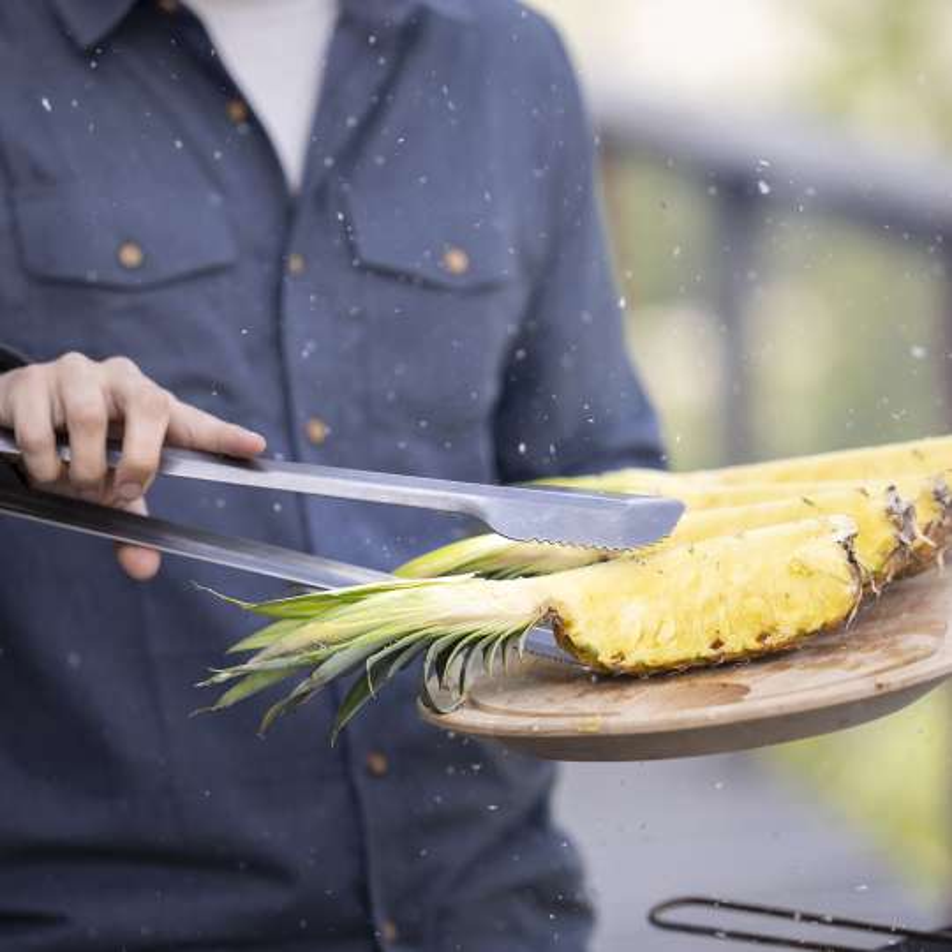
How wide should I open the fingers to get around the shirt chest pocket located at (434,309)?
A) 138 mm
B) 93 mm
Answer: A)
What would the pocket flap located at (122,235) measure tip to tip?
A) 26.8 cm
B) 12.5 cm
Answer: B)
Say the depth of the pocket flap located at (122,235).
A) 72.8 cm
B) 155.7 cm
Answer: B)
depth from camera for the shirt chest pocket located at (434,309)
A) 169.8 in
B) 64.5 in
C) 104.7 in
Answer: B)
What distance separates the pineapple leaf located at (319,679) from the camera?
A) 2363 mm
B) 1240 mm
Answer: B)
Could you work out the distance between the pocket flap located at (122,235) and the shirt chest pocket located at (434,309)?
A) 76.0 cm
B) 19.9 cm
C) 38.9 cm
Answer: B)
